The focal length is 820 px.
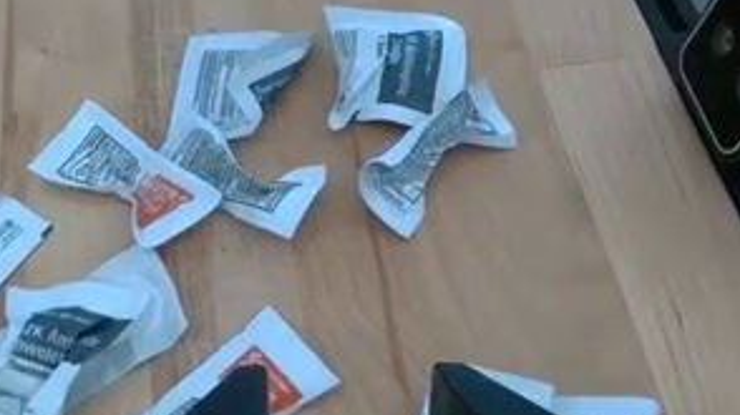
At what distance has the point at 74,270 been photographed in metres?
0.244

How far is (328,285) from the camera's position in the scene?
9.61 inches

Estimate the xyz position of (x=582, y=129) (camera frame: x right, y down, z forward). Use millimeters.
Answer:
(68, -25, 279)

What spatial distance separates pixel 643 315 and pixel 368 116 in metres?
0.104

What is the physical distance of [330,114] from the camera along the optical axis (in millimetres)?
274

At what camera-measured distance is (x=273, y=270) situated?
0.807 ft

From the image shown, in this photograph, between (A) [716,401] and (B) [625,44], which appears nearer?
(A) [716,401]

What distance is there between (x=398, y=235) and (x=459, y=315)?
0.104 feet

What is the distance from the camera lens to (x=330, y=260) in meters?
0.249

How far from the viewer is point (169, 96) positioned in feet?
0.927

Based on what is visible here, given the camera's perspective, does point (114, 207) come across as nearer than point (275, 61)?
Yes

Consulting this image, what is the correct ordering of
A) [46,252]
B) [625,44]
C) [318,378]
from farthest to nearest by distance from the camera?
[625,44], [46,252], [318,378]

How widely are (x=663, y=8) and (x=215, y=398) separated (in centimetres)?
27.1

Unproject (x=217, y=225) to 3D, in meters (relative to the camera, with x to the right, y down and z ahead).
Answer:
(-0.049, 0.006, 0.254)

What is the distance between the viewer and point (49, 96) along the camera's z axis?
28.1 centimetres

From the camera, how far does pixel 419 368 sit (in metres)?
0.231

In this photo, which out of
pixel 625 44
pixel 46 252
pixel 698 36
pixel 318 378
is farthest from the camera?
pixel 625 44

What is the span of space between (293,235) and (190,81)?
0.073 m

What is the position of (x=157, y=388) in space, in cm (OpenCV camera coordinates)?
(-6.1, 5.1, 22.4)

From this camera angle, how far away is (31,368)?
0.707ft

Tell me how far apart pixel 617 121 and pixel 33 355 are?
0.650 feet

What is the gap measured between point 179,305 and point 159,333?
0.034 ft

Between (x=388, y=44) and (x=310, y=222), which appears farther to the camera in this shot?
(x=388, y=44)
